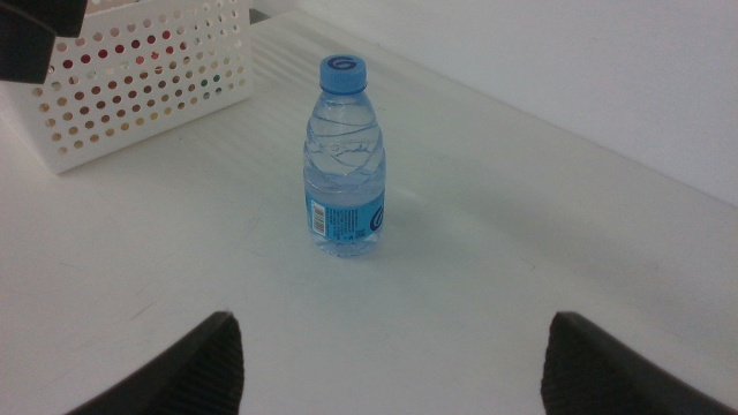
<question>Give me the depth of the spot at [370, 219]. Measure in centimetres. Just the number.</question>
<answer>41.6</answer>
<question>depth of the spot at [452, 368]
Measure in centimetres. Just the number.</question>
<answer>37.4</answer>
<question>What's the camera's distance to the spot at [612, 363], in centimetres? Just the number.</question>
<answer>9.0</answer>
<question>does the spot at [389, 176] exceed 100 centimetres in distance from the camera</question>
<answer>no</answer>
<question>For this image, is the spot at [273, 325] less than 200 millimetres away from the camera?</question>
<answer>no</answer>
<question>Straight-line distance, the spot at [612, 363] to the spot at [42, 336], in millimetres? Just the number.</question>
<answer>413</answer>
